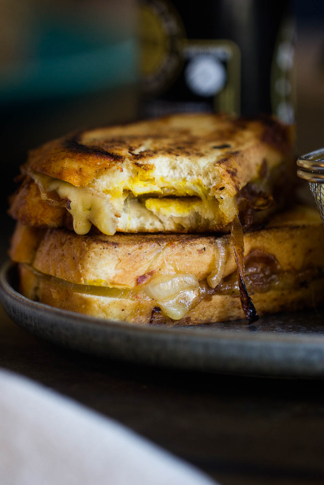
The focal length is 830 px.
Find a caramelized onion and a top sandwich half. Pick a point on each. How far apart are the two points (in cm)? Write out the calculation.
Caramelized onion: pixel (240, 269), depth ≈ 30.4 cm
Top sandwich half: pixel (159, 176), depth ≈ 31.5 cm
Gap in the image plane ≈ 4.6 cm
Depth gap = 31.5 - 30.4 = 1.1 cm
Straight-line distance = √(gap in the image plane² + depth gap²) = √(4.6² + 1.1²) = 4.7 cm
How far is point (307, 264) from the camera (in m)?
0.334
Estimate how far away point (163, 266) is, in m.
0.304
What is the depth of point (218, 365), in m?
0.255
